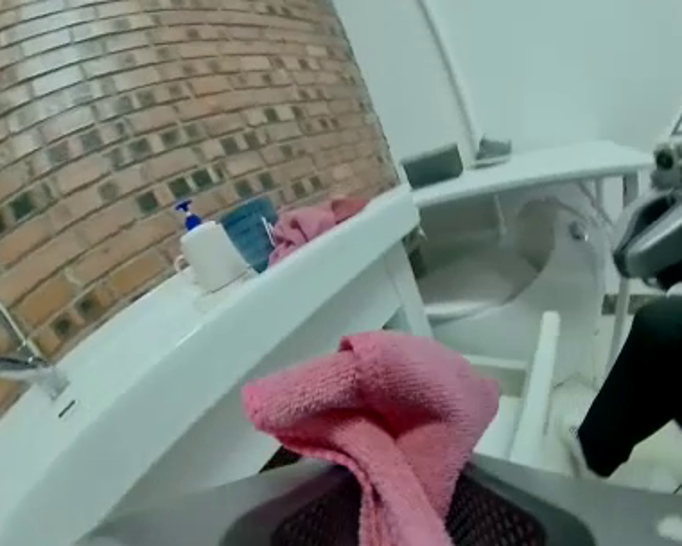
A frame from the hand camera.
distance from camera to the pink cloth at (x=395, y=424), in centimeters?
8.1 cm or so.
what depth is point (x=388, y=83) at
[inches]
Close to 42.8 in.
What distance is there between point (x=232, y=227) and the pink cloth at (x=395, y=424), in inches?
Approximately 13.4 in.
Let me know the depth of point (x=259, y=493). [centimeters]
It's roughly 6.2 cm from the lens.
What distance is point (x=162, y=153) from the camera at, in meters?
Close to 0.582 m.
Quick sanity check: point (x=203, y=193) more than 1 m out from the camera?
no
